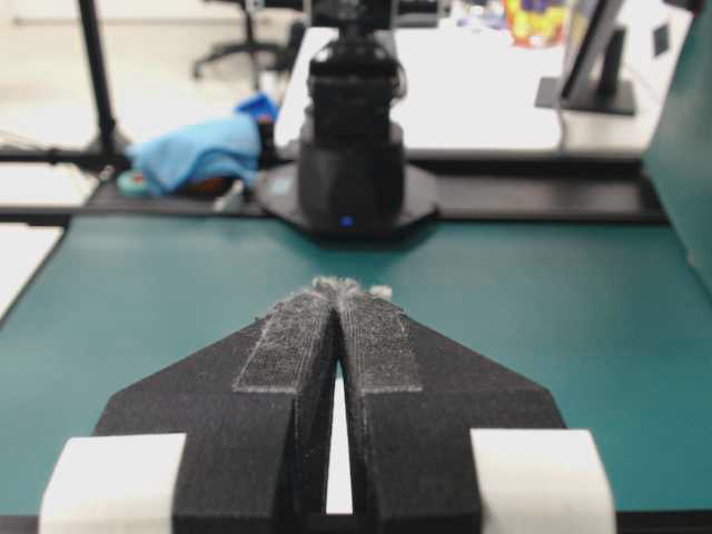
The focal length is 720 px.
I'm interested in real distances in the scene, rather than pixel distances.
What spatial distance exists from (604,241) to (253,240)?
15.35 inches

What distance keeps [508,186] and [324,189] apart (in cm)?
26.0

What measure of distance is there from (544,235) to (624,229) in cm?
10.1

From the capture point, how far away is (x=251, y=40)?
3912 mm

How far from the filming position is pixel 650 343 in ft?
2.123

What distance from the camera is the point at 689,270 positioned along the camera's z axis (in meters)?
0.762

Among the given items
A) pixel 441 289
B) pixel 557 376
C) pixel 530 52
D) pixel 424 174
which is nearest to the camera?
pixel 557 376

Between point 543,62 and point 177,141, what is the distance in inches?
34.25

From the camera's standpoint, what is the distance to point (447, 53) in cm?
146.2

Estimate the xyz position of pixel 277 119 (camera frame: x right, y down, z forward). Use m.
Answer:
(-0.104, -0.221, 1.012)

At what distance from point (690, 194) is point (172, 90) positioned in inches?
126.86

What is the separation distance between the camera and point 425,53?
1455mm

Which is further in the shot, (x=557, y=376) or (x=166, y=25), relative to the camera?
(x=166, y=25)

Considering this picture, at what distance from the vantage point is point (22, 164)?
986 millimetres

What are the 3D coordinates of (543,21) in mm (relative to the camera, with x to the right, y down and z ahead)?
(432, -575, 1625)

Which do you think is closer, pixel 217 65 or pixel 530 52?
pixel 530 52

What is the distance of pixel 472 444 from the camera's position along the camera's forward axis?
77 millimetres

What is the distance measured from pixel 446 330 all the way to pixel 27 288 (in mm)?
394

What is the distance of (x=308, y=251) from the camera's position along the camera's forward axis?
76.1cm

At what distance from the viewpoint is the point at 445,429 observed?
0.260ft

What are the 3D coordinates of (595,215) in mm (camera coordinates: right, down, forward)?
(284, -72, 841)

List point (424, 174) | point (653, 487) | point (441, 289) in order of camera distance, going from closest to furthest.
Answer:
point (653, 487) → point (441, 289) → point (424, 174)

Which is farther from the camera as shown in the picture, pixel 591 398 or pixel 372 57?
pixel 372 57
